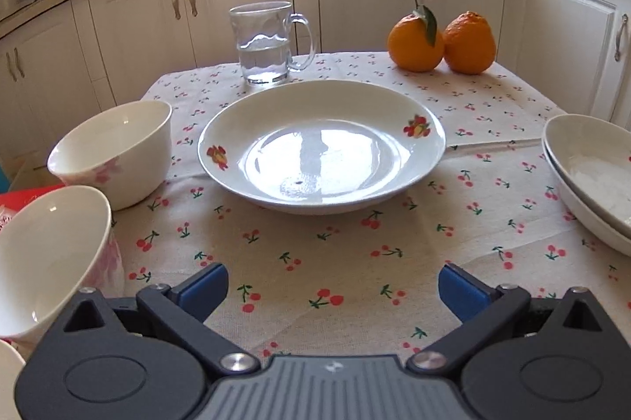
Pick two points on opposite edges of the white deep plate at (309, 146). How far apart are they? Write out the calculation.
Real size ≈ 17.1 cm
Edges: (198, 152), (445, 142)
Size in the image = √((445 - 198)² + (152 - 142)²) = 247 px
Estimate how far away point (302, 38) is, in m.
1.05
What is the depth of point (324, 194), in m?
0.22
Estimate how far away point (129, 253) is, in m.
0.18
